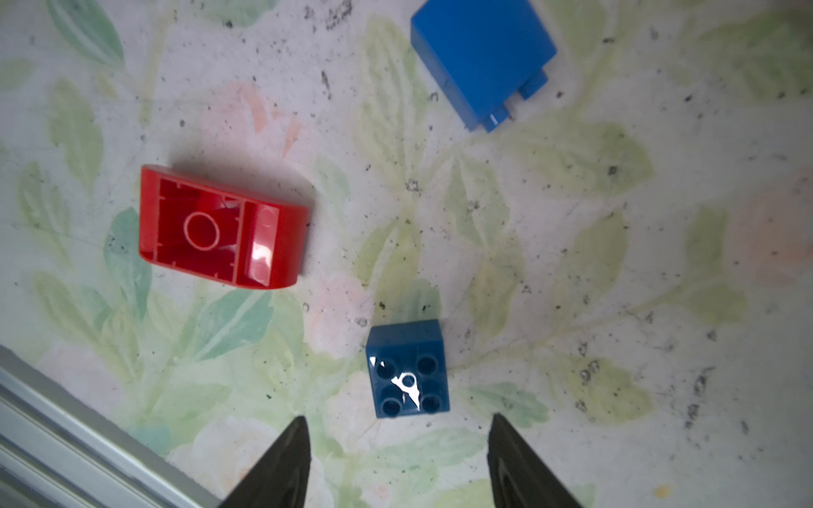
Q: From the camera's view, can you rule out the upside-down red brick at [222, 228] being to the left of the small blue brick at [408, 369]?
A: no
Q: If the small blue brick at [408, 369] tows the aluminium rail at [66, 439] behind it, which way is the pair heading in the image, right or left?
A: right
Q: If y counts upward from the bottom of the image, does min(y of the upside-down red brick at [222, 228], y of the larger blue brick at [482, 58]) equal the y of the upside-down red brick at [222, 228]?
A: yes
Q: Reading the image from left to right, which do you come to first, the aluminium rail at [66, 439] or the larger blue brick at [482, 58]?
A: the aluminium rail
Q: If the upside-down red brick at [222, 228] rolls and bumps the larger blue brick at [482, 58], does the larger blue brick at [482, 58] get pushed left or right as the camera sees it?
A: right
